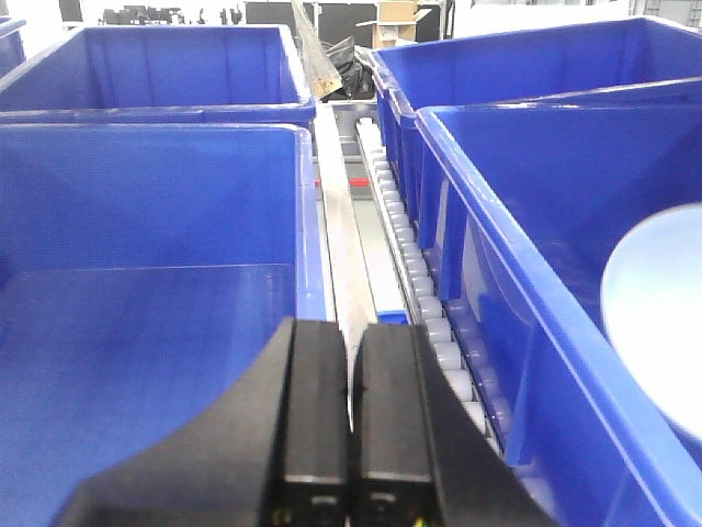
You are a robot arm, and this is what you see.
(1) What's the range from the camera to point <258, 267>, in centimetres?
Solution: About 57.3cm
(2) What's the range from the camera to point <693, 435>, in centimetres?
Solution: About 30.0cm
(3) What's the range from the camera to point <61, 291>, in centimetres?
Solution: About 53.8cm
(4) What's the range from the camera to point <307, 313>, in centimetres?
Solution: About 27.8cm
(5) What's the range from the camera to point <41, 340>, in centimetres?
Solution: About 48.1cm
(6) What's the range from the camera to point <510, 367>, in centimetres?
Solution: About 37.6cm
